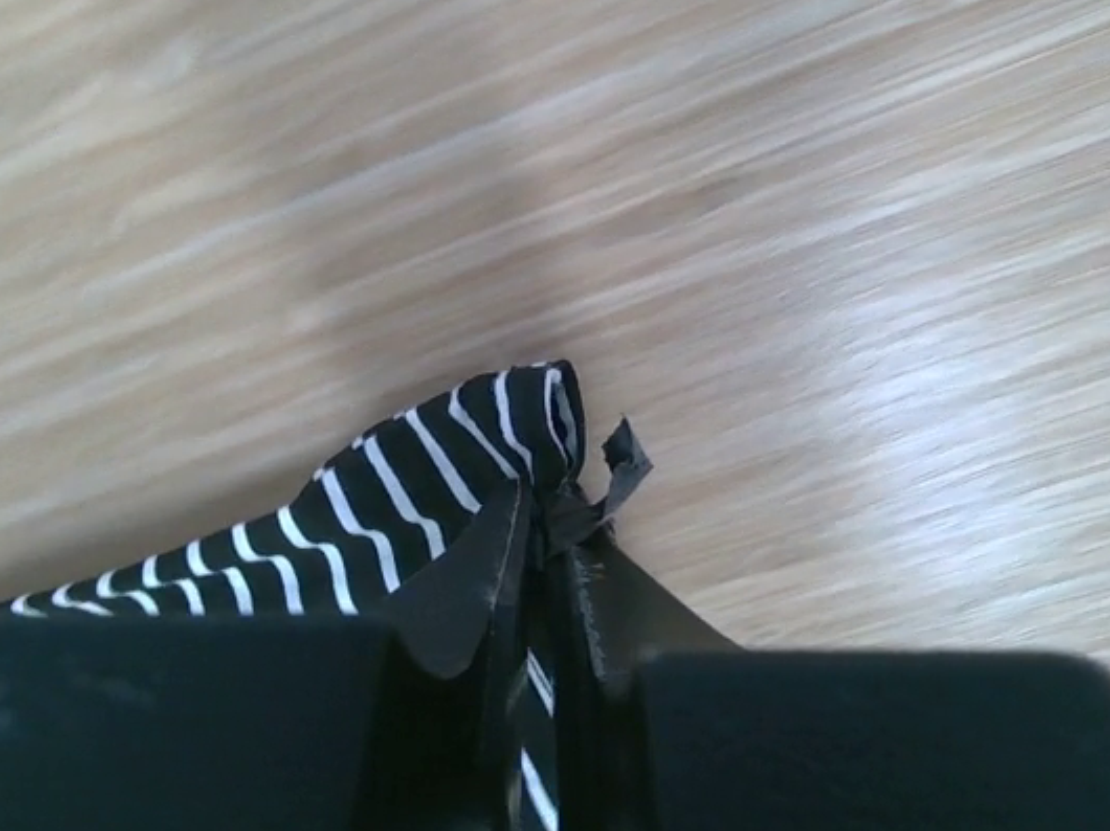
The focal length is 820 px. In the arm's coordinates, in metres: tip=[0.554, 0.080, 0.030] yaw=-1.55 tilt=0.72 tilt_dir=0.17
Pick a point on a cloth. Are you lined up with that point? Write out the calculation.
Cloth: at (447, 467)
Going straight down, the gripper lands at: (538, 502)
Error right in the picture ≈ -0.018 m
Error up in the picture ≈ 0.005 m
Picture right, in the arm's axes = (cos(yaw), sin(yaw)) = (cos(-1.55), sin(-1.55)) = (0.021, -1.000)
Picture up, in the arm's axes = (-sin(yaw), cos(yaw)) = (1.000, 0.021)
Move = error right × picture right + error up × picture up = -0.018 × (0.021, -1.000) + 0.005 × (1.000, 0.021) = (0.005, 0.018) m
Goal = tip + move = (0.554, 0.080) + (0.005, 0.018) = (0.559, 0.098) m
Distance to move = √(0.005² + 0.018²) = 0.019 m
Lined up (within 0.02 m)? 0.019 < 0.02, so yes
